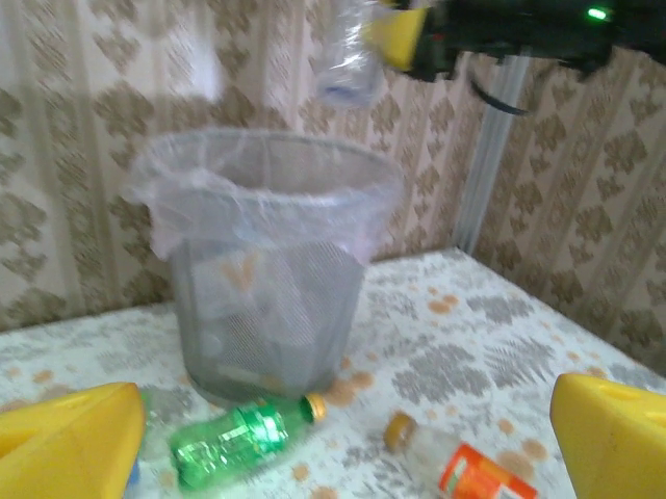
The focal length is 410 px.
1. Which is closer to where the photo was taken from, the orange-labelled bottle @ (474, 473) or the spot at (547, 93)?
the orange-labelled bottle @ (474, 473)
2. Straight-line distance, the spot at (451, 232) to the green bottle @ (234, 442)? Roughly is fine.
29 inches
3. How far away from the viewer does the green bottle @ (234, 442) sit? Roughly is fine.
15 inches
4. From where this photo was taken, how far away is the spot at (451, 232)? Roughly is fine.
39 inches
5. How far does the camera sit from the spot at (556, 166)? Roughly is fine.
31 inches
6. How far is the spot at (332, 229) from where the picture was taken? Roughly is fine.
14 inches
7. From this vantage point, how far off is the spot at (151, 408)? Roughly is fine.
18 inches
